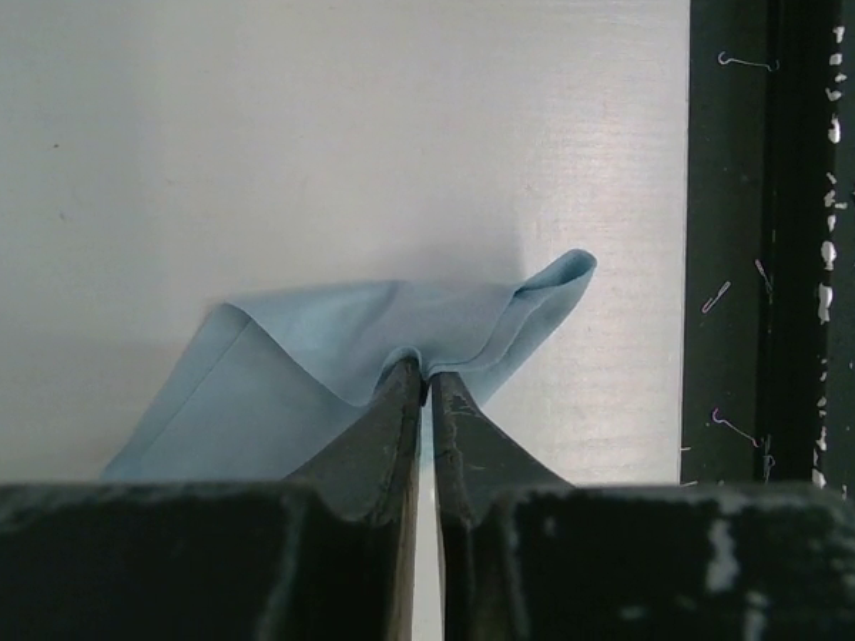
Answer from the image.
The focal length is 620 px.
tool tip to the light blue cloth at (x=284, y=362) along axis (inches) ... 0.3
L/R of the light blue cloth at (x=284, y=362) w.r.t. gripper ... left
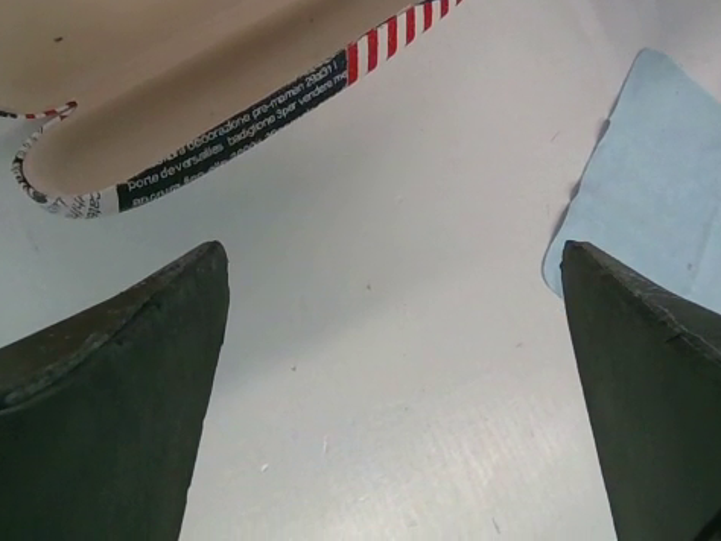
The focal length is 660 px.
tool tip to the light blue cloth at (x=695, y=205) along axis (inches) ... 3.9
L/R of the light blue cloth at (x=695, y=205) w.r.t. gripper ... right
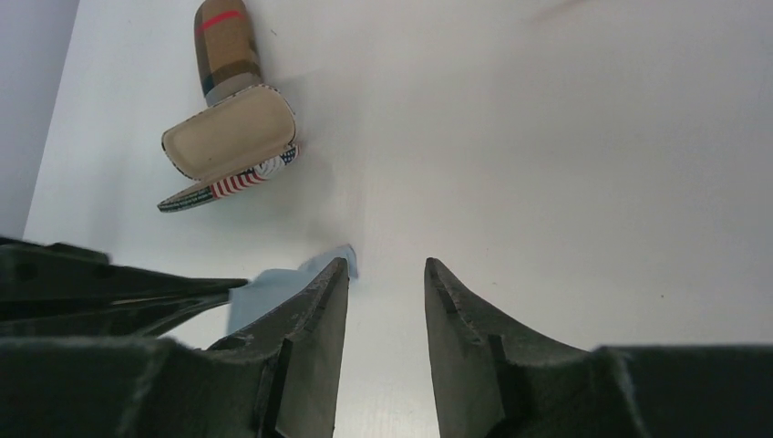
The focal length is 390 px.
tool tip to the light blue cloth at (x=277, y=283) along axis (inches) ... 1.7
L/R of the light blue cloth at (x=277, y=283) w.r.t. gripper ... left
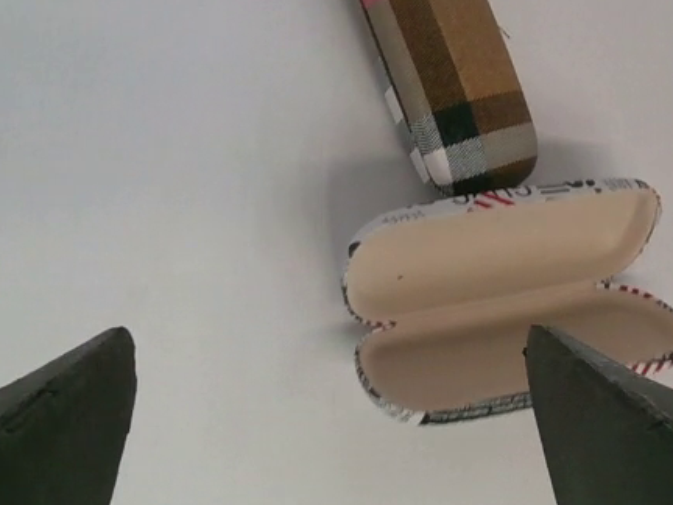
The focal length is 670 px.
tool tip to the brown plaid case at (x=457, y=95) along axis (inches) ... 6.8
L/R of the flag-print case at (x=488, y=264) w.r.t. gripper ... right
